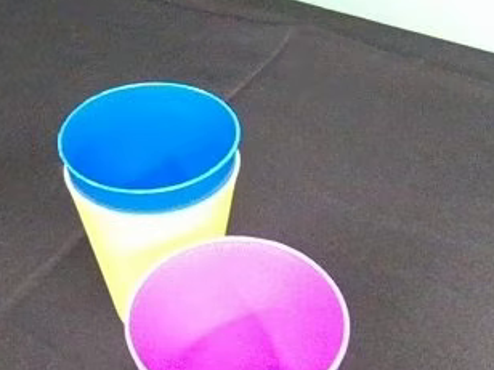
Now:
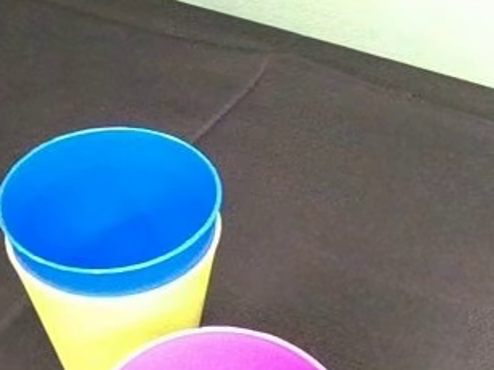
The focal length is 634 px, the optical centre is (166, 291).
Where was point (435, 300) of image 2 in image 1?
[433, 240]
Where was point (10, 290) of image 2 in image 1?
[60, 232]
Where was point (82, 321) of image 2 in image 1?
[125, 235]
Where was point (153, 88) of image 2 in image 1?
[185, 58]
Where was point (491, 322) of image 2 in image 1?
[482, 259]
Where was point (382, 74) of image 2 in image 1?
[397, 43]
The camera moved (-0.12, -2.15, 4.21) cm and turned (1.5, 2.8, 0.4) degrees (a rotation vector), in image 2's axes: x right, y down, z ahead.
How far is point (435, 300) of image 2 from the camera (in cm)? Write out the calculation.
In image 1: (433, 240)
Lens distortion: small
Corrected for the turn = (433, 240) rotated by (-1.5, -2.8, -0.4) degrees = (396, 256)
Parallax in y = 256 - 300 = -44 px
Pixels from centre = 256 - 291 = -35 px
Depth = (focal length × move down - pixels from centre × move ahead) / parallax = (634 × (-2.15) - (-35) × 4.21) / (-44) = (-1363.1 - (-147.35)) / (-44) = -1215.75 / (-44) = 27.6 cm
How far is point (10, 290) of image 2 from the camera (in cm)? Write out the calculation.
In image 1: (60, 232)
Lens distortion: small
Corrected for the turn = (60, 232) rotated by (-1.5, -2.8, -0.4) degrees = (28, 249)
Parallax in y = 249 - 290 = -41 px
Pixels from centre = 249 - 291 = -42 px
Depth = (focal length × move down - pixels from centre × move ahead) / parallax = (634 × (-2.15) - (-42) × 4.21) / (-41) = (-1363.1 - (-176.82)) / (-41) = -1186.28 / (-41) = 28.9 cm
